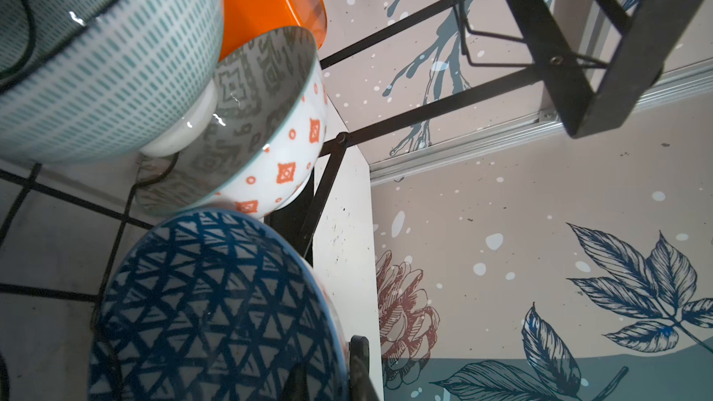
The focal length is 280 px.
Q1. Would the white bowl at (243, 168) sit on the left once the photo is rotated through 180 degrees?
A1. no

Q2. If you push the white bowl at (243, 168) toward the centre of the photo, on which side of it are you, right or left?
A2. left

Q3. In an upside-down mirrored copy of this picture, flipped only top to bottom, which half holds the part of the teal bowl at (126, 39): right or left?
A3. left

